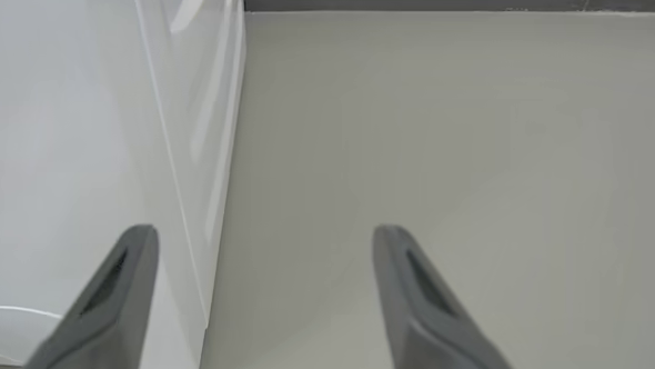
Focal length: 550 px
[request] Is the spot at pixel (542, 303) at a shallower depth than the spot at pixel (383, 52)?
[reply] Yes
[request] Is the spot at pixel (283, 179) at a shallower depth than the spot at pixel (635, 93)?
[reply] Yes
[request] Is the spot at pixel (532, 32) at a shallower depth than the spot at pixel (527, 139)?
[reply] No
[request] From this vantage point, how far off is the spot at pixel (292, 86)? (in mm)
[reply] 740 mm
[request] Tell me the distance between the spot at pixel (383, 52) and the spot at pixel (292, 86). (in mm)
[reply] 143 mm
